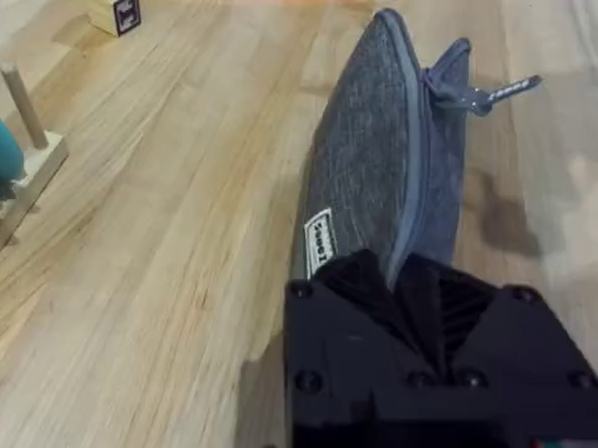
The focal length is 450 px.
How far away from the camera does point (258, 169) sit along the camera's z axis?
0.312m

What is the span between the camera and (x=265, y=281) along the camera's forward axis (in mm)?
262

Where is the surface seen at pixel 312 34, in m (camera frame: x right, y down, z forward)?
(0.012, -0.176, 0.423)

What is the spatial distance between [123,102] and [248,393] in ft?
0.752

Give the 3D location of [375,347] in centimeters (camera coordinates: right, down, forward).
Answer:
(1.9, 3.1, 11.6)

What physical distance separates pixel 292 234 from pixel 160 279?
0.085m

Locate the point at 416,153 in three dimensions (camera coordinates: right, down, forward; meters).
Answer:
(0.052, -0.031, 0.206)

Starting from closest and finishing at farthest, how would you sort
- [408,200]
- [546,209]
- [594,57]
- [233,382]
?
[408,200] → [233,382] → [546,209] → [594,57]

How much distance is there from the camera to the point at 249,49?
0.394 m

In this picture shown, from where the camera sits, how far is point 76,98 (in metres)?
0.324

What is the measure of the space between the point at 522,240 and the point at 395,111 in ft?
0.519

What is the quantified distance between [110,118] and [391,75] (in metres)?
0.203

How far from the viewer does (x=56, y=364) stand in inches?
8.48

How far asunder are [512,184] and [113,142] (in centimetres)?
28.9

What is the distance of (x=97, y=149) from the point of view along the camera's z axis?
0.299 m

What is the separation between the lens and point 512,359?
0.111 meters

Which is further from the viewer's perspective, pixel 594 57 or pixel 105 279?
pixel 594 57

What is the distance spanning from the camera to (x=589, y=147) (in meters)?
0.389

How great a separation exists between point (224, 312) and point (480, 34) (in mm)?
398

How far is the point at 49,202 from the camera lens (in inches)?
10.58

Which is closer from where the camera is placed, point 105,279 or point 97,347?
point 97,347

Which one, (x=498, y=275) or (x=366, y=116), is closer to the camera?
(x=366, y=116)

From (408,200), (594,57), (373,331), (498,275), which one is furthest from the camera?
(594,57)
